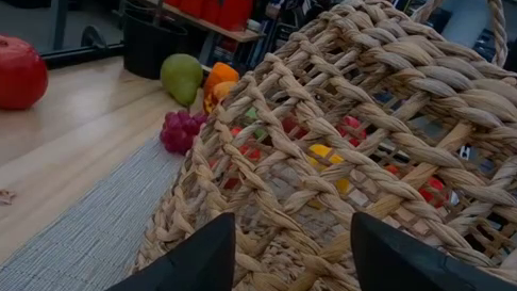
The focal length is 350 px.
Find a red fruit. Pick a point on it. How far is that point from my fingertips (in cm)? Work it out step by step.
Where the fingertips would meet: at (299, 228), depth: about 11.0 cm
Red fruit: at (4, 66), depth: about 37.3 cm
Ahead = object depth - fingertip depth = 37.3 - 11.0 = 26.3 cm
Right of the fingertips: about -29.7 cm
Down from the fingertips: about -13.0 cm
Total distance = sqrt(ahead^2 + right^2 + down^2) = sqrt(26.3^2 + (-29.7)^2 + (-13.0)^2) = 41.7 cm
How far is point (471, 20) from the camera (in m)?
3.080
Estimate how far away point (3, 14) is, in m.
3.401
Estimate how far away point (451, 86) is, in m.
0.145
